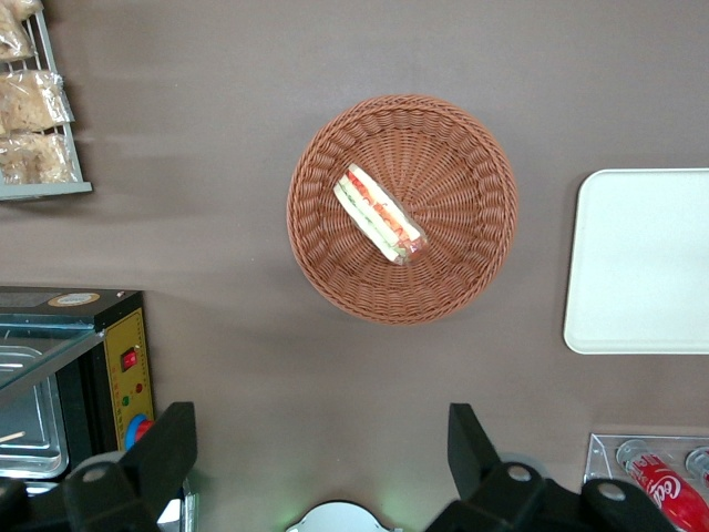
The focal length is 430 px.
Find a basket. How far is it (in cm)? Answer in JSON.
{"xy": [465, 145], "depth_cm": 54.3}
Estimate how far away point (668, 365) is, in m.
0.636
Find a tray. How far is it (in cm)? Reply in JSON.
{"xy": [648, 262], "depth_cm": 59.8}
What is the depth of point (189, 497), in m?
0.657
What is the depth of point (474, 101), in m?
0.560
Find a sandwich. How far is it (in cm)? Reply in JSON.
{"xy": [379, 215], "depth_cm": 50.5}
